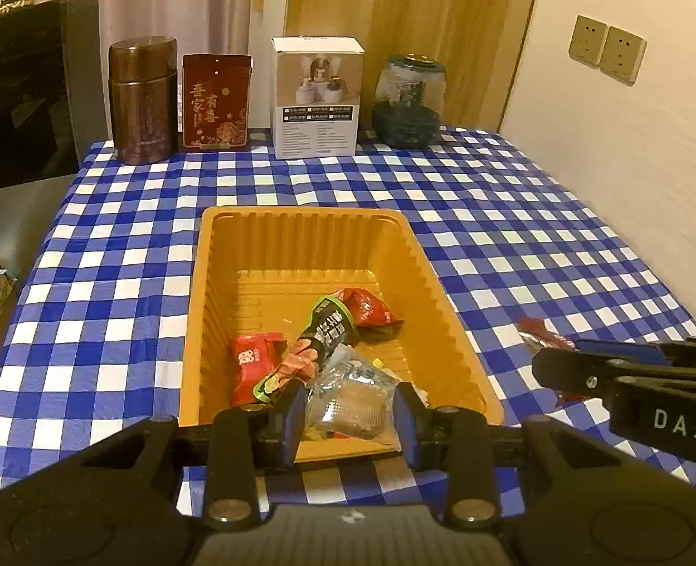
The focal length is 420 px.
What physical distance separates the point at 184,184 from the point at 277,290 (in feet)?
0.839

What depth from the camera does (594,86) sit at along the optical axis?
1.942 feet

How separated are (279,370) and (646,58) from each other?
0.701 metres

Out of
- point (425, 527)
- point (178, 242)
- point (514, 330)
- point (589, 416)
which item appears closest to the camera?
point (425, 527)

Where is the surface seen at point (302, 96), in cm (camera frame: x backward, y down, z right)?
(-57.8, -27.9, -6.9)

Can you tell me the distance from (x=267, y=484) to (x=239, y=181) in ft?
1.416

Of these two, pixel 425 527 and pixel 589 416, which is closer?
pixel 425 527

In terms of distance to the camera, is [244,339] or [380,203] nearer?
[244,339]

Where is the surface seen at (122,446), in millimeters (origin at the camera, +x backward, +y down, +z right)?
(-77, 36, -50)

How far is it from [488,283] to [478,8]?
0.583 meters

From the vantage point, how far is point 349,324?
36.0 centimetres

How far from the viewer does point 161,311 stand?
1.221ft

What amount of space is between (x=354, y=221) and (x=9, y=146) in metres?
0.763

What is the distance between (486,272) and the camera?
480mm

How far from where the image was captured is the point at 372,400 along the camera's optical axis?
14.7 centimetres

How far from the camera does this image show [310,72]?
55.5 centimetres

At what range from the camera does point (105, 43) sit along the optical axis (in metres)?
1.126

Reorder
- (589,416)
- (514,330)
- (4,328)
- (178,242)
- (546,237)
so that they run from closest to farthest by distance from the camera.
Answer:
(589,416)
(514,330)
(178,242)
(546,237)
(4,328)

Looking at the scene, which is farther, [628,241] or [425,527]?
[628,241]

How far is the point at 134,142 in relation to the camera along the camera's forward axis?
21.89 inches

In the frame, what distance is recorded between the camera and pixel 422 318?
14.34 inches

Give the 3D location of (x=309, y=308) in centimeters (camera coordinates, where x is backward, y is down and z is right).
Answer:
(-40.6, 2.4, -3.8)

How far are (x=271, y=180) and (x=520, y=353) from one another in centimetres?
41.0
